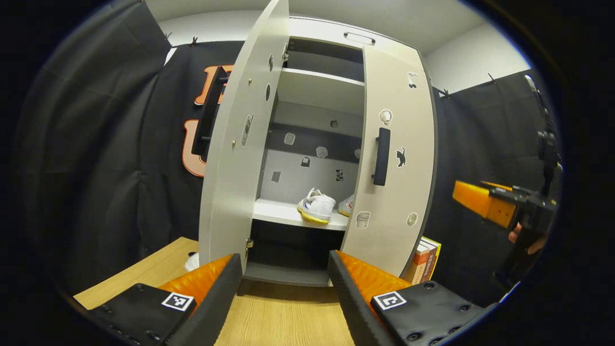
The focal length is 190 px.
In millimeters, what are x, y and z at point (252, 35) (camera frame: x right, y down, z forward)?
(-66, -214, 177)

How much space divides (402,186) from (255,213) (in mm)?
375

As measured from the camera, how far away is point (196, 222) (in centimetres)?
81.8

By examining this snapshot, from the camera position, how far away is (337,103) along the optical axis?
64.8 centimetres

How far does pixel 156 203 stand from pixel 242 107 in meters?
0.931

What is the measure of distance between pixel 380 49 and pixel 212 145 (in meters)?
0.609

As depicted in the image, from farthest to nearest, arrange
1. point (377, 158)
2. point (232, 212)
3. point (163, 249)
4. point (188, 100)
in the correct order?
point (188, 100)
point (163, 249)
point (377, 158)
point (232, 212)

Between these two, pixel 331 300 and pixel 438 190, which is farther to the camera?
pixel 438 190

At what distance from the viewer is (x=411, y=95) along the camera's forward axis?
1.440 ft

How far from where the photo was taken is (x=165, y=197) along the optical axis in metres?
0.776

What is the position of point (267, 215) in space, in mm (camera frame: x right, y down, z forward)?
(-94, 115, 421)

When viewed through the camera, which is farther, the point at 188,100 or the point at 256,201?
the point at 188,100

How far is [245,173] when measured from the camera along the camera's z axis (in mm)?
291

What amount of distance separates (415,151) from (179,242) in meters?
1.072

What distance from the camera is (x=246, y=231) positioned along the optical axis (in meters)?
0.361

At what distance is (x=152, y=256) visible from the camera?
0.471 metres

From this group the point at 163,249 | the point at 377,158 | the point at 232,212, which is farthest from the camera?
the point at 163,249

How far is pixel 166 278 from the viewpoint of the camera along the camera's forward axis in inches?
15.04

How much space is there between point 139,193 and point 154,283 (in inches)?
22.17

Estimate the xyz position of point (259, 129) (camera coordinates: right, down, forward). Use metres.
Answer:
(-0.091, -0.096, 0.340)

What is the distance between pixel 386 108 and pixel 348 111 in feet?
1.002

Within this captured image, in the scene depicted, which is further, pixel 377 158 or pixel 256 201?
pixel 256 201

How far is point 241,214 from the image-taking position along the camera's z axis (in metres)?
0.302
